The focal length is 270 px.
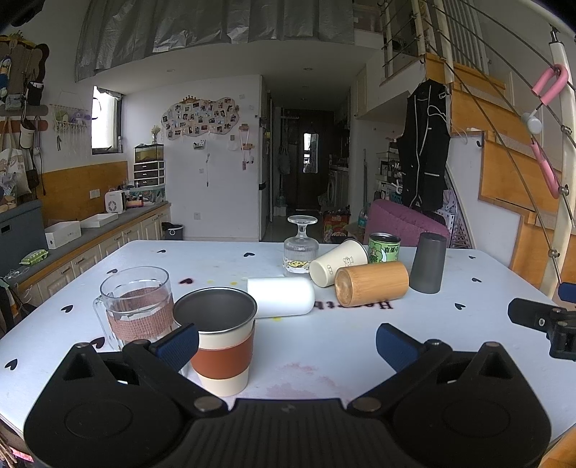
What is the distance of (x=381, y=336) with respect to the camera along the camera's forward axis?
0.425ft

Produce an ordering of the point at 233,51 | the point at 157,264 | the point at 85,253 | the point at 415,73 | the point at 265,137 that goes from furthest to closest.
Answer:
the point at 265,137, the point at 233,51, the point at 85,253, the point at 415,73, the point at 157,264

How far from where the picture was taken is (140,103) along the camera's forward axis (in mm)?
2392

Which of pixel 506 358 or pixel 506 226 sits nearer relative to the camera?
pixel 506 358

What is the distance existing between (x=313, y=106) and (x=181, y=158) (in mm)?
2415

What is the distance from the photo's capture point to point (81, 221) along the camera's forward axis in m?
1.791

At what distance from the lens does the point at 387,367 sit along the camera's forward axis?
0.996 feet

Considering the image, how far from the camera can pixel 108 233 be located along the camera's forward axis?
1706mm

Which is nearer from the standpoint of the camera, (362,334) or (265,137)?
(362,334)

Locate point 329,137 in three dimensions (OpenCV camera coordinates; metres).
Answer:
(0.723, -2.132, 4.185)

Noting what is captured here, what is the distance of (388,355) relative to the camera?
12.0cm

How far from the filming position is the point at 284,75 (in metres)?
2.360

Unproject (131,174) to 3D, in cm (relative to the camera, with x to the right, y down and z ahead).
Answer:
(-183.3, -103.6, 266.4)

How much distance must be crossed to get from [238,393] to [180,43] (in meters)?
2.248

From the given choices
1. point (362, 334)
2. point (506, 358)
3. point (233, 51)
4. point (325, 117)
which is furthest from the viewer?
point (325, 117)

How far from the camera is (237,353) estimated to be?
0.766 ft

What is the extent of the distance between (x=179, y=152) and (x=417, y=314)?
9.648 feet

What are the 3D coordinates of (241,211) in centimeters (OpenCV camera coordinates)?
(-50.6, -56.6, 289.0)

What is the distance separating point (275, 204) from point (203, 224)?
154.4cm

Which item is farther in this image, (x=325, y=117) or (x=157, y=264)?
(x=325, y=117)

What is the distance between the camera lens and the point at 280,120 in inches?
158.43

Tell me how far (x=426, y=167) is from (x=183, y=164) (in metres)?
2.506

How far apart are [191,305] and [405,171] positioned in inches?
52.72
